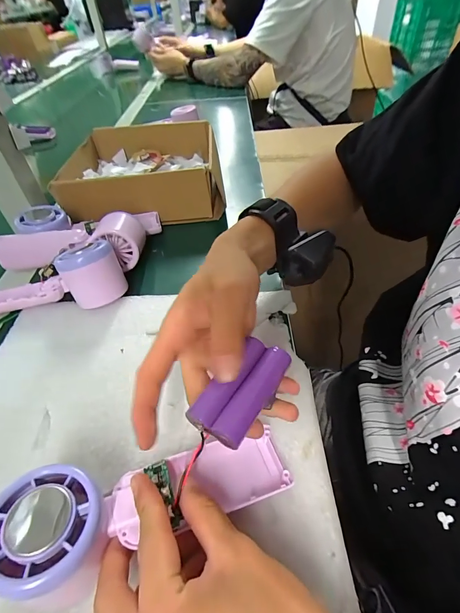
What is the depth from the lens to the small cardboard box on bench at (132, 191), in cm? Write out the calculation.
Edge pixels: (49, 182), (221, 171)
Actual size across the view ≈ 27.3 cm
Size in pixels = √((221 - 49)² + (182 - 171)²) = 172 px
Focal length ≈ 320 px
Depth = focal length × actual size / size in pixels = 320 × 27.3 / 172 = 50.8 cm
